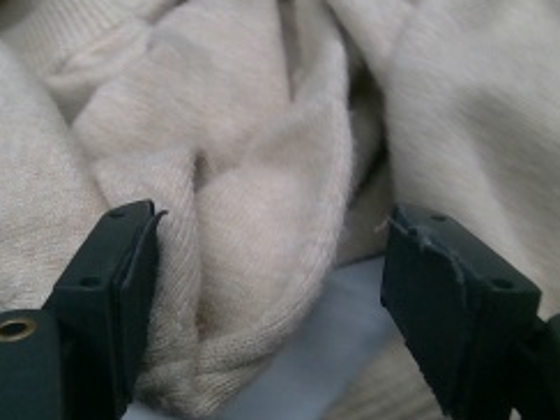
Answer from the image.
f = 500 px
Does pixel (510, 220) appear closer to the camera than pixel (473, 310) in this picture? Yes or no? No.
the depth at pixel (508, 372)? Reply in plain English. The camera is 3.0 in from pixel (508, 372).
Pixel (14, 411) vs pixel (120, 211), which is nearer the lens? Reply in plain English. Pixel (14, 411) is closer.
